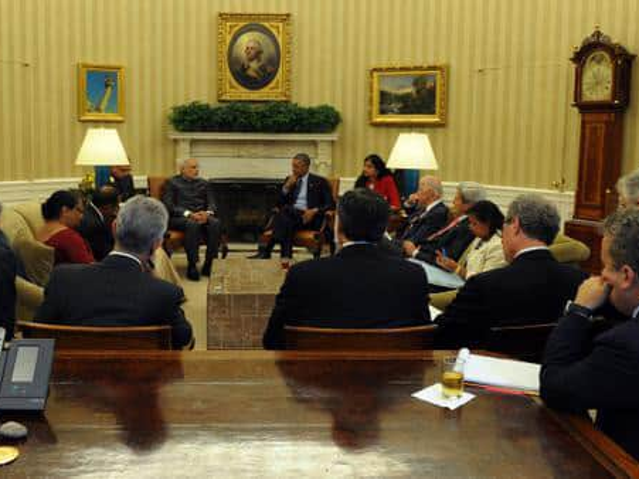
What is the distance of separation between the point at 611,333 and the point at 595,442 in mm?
316

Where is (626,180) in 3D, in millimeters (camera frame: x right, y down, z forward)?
(1717, -328, 4620)

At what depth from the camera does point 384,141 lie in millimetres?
10998

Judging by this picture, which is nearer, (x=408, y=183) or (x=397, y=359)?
(x=397, y=359)

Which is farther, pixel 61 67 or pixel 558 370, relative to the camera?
pixel 61 67

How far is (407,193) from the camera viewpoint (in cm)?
1010

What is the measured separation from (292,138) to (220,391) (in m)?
8.59

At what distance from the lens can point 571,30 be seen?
31.3 ft

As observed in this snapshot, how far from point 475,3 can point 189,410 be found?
919 centimetres

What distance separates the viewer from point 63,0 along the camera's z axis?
34.4 ft

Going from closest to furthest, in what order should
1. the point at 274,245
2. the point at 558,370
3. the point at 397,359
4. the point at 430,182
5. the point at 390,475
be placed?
the point at 390,475 → the point at 558,370 → the point at 397,359 → the point at 430,182 → the point at 274,245

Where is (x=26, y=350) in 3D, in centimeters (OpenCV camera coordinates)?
(-82, 31, 229)

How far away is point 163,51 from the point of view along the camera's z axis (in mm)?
10980

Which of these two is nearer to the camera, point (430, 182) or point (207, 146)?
point (430, 182)

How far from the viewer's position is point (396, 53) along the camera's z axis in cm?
1090

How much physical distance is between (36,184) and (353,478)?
30.8ft

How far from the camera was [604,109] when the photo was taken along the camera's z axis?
8635mm

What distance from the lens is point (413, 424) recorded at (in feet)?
7.02

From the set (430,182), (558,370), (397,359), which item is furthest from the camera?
(430,182)

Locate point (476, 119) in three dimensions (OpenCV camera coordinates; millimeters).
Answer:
(1997, -1521, 10497)

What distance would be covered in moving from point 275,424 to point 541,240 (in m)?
1.93

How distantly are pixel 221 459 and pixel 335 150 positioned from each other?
944 cm

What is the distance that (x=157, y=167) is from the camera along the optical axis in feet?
36.6
